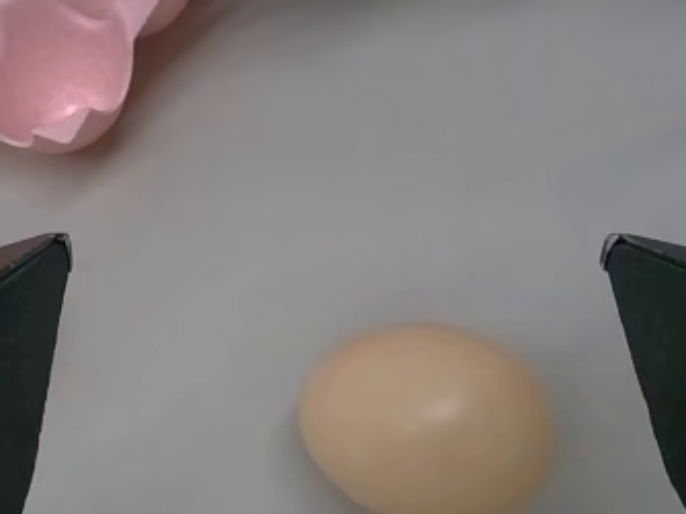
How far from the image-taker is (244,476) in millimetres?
172

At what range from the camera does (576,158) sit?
216 mm

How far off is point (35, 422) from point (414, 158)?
5.90 inches

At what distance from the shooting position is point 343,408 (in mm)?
155

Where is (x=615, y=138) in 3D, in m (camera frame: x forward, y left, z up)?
(0.219, -0.071, 0.032)

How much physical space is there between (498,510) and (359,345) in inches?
1.58

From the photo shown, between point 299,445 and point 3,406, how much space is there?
10.6 centimetres

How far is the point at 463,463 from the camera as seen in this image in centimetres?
15.0

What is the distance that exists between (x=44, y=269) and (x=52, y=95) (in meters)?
0.156

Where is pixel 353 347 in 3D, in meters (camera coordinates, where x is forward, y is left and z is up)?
(0.163, -0.002, -0.018)

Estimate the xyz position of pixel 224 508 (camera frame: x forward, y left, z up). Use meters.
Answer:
(0.168, 0.025, -0.052)

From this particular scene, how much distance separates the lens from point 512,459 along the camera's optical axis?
0.498 feet

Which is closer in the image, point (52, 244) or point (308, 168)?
point (52, 244)

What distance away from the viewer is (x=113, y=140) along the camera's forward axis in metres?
0.230

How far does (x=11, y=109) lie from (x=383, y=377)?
0.138 m

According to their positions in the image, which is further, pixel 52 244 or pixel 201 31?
pixel 201 31

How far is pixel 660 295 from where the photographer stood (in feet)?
0.314

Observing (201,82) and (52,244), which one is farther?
(201,82)

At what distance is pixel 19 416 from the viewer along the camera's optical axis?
8.0 cm

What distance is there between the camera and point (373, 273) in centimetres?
19.9

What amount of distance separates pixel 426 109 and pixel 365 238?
4.7 centimetres
